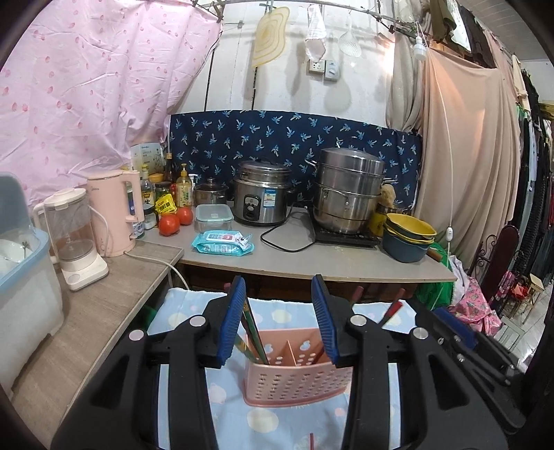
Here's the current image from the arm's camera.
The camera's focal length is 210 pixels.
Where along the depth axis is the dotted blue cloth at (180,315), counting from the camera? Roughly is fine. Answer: 0.42 m
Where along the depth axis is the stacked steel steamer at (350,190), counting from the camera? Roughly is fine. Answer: 0.76 m
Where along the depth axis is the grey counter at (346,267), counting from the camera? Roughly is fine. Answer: 0.68 m
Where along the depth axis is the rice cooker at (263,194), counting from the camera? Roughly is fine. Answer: 0.85 m
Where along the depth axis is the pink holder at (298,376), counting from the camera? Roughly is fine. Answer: 0.22 m
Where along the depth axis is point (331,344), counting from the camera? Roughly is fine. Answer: 0.07 m
